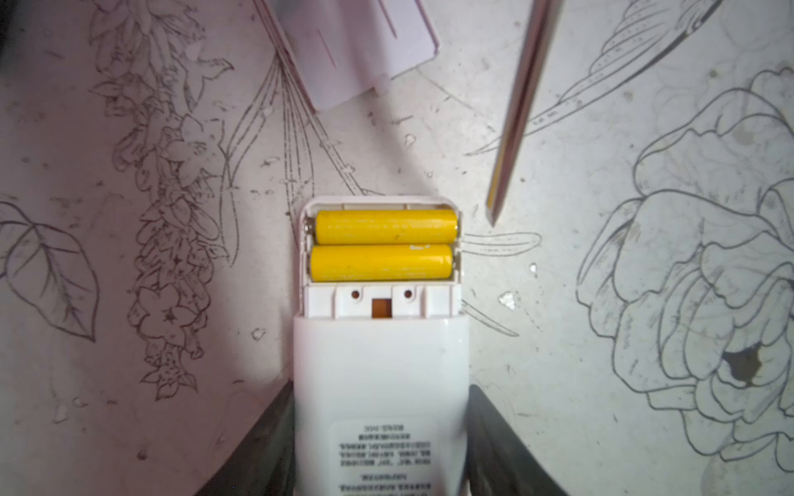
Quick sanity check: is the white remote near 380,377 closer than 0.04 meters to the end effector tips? Yes
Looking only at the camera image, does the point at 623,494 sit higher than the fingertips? No
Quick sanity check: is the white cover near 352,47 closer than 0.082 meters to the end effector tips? No
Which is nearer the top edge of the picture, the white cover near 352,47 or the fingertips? The white cover near 352,47
